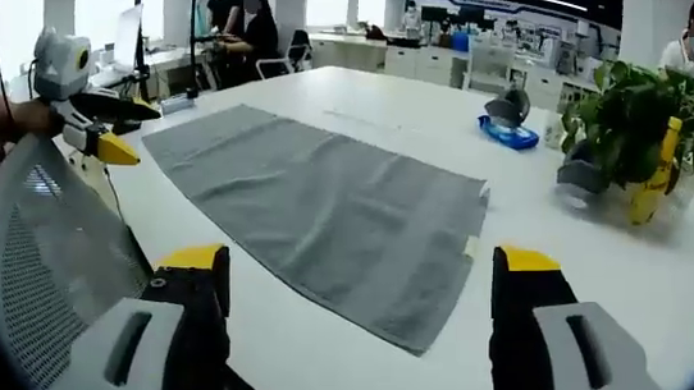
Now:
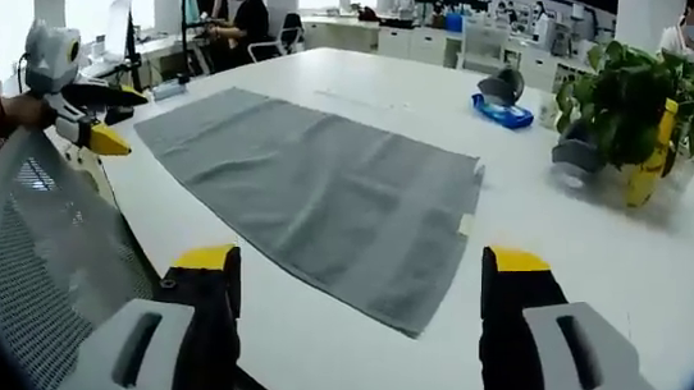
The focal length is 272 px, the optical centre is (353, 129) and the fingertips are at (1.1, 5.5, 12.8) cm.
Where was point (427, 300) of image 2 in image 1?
[431, 321]
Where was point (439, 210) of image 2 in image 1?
[445, 232]
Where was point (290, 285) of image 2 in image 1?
[296, 303]
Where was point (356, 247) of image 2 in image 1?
[362, 268]
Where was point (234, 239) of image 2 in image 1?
[241, 254]
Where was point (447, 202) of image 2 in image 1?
[453, 224]
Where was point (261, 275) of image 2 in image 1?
[268, 292]
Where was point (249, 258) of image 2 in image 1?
[256, 276]
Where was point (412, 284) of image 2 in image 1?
[417, 304]
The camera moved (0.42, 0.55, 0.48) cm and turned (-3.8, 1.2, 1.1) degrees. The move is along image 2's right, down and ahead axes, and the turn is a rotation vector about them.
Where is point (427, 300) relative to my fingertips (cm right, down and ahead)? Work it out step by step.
Match in image 1: (431, 321)
Lens distortion: too large to triangulate
Depth ~ 21.4 cm
Right of the camera ~ 7.0 cm
Down from the camera ~ 16.3 cm
From the fingertips = (right, down, depth) - fingertips = (7.0, 16.3, 21.4) - (1.1, 5.5, 12.8) = (5.9, 10.8, 8.6) cm
Would the fingertips close on that exact spot? no
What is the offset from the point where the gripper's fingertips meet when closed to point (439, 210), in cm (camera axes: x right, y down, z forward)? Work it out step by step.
Match in image 1: (445, 232)
Lens distortion: small
Without the rotation = (445, 232) rotated by (3.8, -1.2, -1.1) degrees = (438, 210)
Shift in x = 438 - 439 = -1 px, too small to triangulate
Depth ~ 33.1 cm
Right of the camera ~ 11.3 cm
Down from the camera ~ 10.6 cm
From the fingertips = (right, down, depth) - fingertips = (11.3, 10.6, 33.1) - (1.1, 5.5, 12.8) = (10.2, 5.1, 20.3) cm
Would the fingertips close on that exact spot? no
